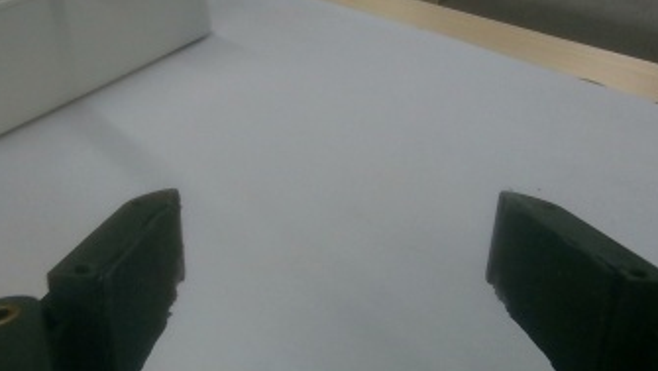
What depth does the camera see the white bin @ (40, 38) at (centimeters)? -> roughly 31.2 cm
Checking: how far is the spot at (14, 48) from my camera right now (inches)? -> roughly 11.9 in
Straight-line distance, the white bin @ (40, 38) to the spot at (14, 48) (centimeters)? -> roughly 2.0 cm
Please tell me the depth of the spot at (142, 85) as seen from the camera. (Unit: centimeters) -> roughly 37.1 cm
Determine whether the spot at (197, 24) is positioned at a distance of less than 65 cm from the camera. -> yes
